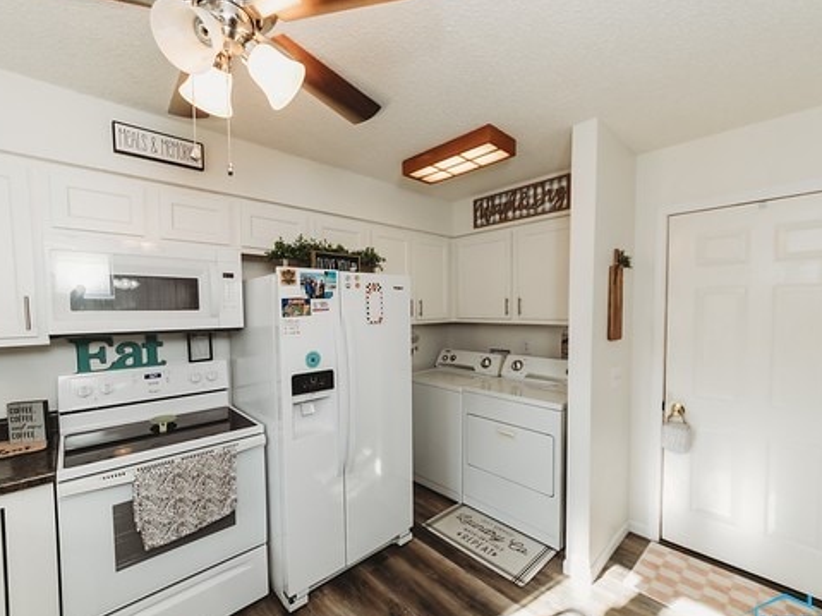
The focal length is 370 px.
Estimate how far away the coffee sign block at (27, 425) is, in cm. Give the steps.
Edge pixels: (27, 400), (27, 442)
True size ≈ 18.8 cm
Size in the image = 442 - 400 = 42 px
Depth = focal length * true size / size in the image = 370 * 18.8 / 42 = 165.6 cm
